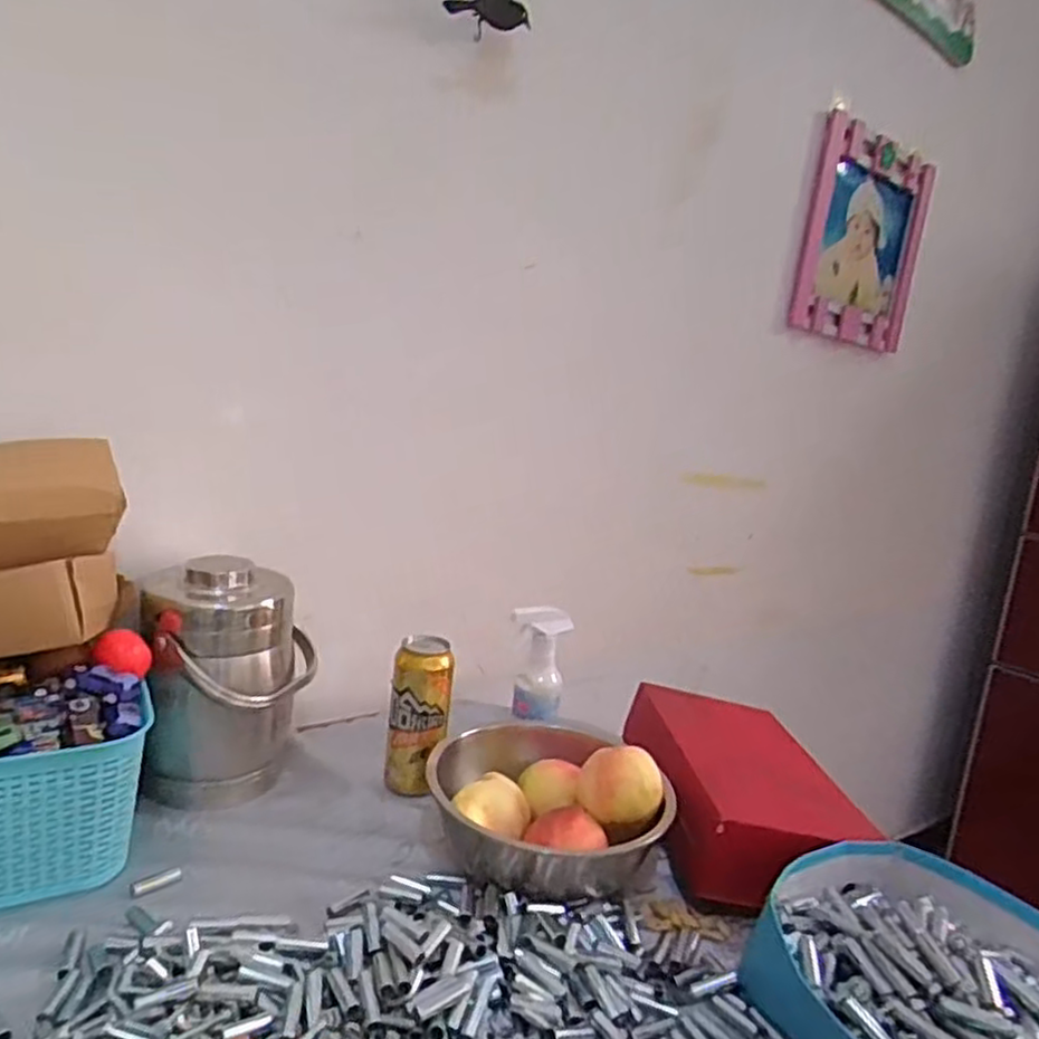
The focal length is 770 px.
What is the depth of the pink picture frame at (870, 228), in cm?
145.4
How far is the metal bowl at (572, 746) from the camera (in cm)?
74.1
